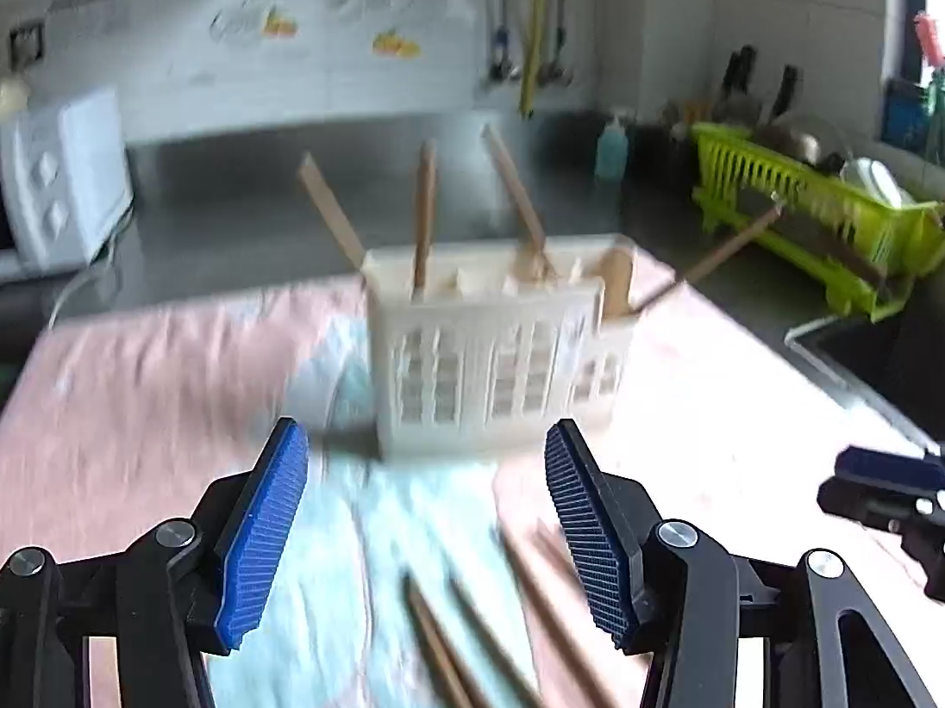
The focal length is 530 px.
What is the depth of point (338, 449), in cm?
39.0
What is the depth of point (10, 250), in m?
0.63
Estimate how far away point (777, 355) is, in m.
0.52
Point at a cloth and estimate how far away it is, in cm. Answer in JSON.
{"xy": [147, 428], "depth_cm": 39.6}
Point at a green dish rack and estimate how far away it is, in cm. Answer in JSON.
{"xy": [828, 221], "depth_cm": 59.3}
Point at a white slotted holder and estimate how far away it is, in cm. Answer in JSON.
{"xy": [491, 359], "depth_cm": 33.3}
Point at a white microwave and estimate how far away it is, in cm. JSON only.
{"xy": [0, 195], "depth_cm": 58.8}
